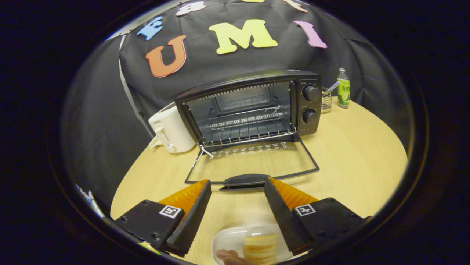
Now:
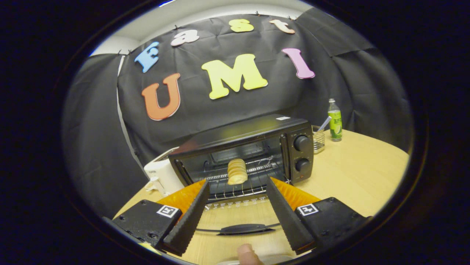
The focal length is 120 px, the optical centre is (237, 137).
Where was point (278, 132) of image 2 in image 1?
[287, 77]
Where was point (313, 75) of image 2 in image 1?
[325, 46]
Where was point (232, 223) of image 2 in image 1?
[236, 173]
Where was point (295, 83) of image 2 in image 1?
[306, 48]
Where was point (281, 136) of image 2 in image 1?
[291, 82]
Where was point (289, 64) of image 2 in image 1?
[301, 33]
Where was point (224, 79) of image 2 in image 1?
[233, 37]
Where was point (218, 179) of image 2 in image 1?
[223, 126]
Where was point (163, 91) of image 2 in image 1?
[168, 51]
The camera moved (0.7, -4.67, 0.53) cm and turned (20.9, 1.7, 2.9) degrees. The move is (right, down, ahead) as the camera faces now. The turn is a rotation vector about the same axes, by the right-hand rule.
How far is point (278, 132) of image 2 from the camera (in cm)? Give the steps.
In image 1: (287, 77)
Lens distortion: too large to triangulate
Depth by eye ≈ 21.8 cm
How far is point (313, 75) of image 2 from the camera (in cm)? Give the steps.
In image 1: (325, 46)
Lens distortion: too large to triangulate
Depth by eye ≈ 57.1 cm
